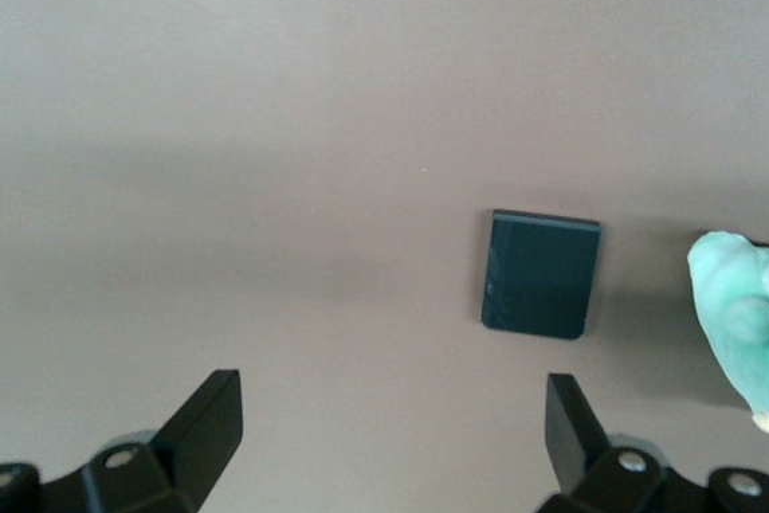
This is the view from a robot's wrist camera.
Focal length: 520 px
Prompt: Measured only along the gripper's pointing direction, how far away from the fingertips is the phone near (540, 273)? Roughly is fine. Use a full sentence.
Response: The forward distance from the fingertips along the tool axis to the phone near (540, 273) is 0.19 m.

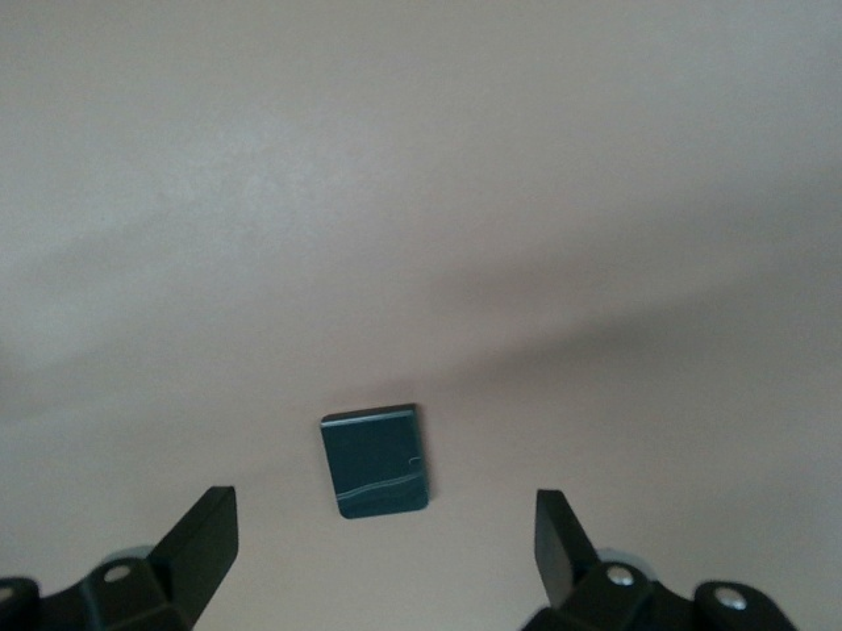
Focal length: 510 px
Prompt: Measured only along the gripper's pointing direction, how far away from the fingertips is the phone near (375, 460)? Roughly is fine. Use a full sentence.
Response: The forward distance from the fingertips along the tool axis to the phone near (375, 460) is 0.22 m.

